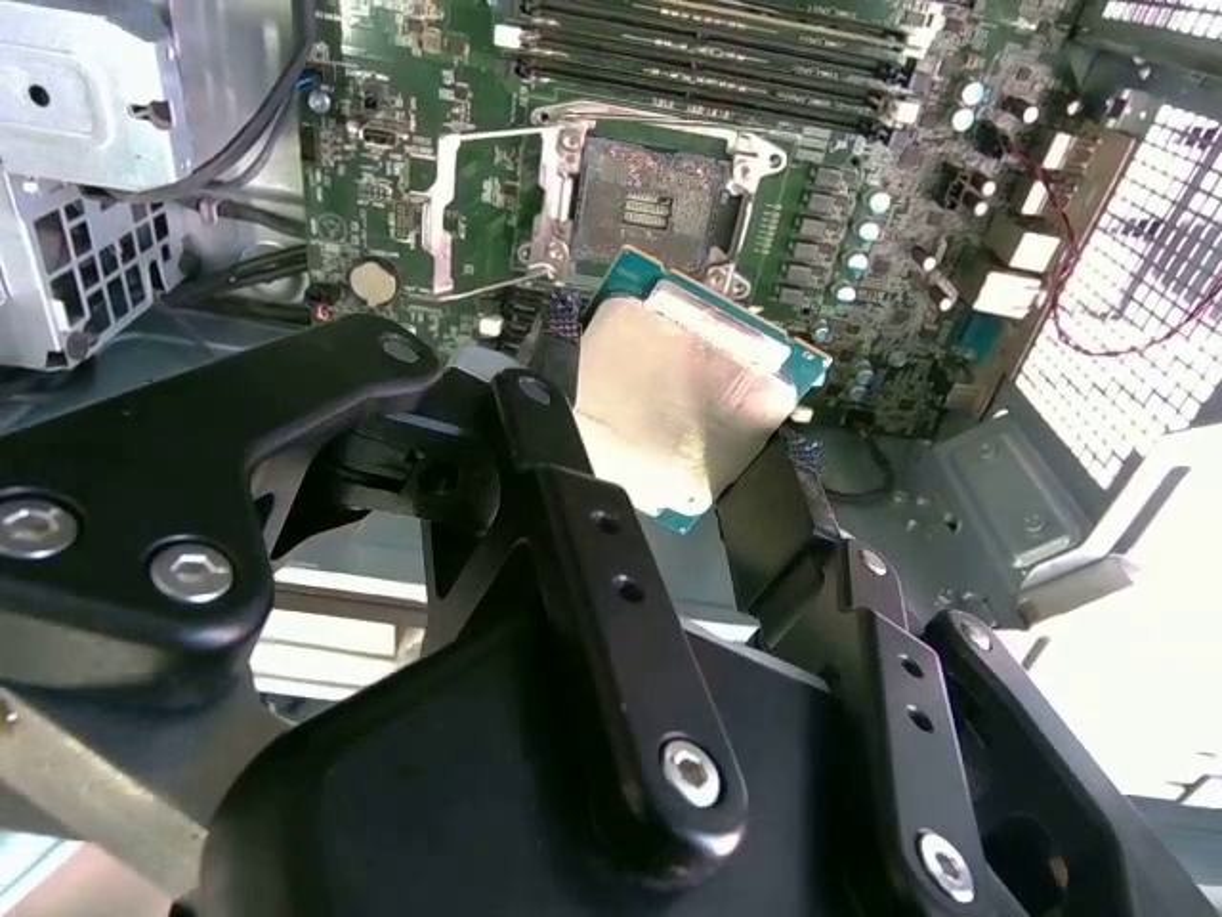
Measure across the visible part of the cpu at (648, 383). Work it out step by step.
Real size ~ 4.3 cm
Edge pixels: (580, 343), (763, 450)
Apparent size = sqrt((763 - 580)**2 + (450 - 343)**2) = 212 px
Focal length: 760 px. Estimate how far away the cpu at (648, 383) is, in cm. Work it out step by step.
Depth = focal length * real size / apparent size = 760 * 4.3 / 212 = 15.4 cm
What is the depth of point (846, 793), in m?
0.078
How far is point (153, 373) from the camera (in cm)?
32.5
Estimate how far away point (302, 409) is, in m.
0.085
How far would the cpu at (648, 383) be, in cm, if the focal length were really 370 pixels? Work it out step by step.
Depth = focal length * real size / apparent size = 370 * 4.3 / 212 = 7.5 cm
